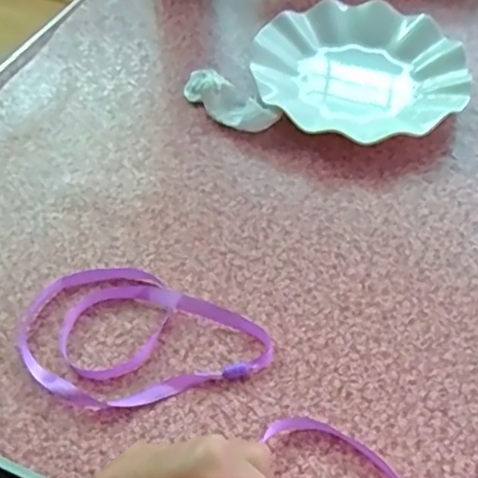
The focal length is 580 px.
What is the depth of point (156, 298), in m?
0.362
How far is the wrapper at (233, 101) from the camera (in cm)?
49.4
